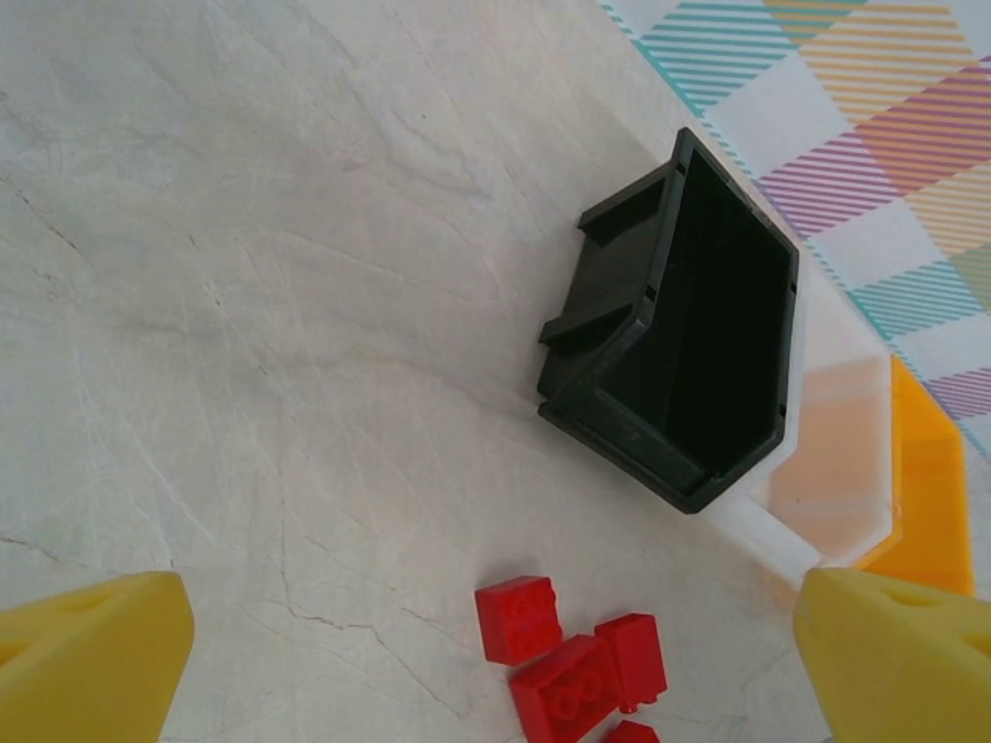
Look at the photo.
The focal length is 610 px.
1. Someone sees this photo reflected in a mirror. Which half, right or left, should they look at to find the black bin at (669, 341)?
left
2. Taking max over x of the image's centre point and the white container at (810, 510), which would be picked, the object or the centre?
the object
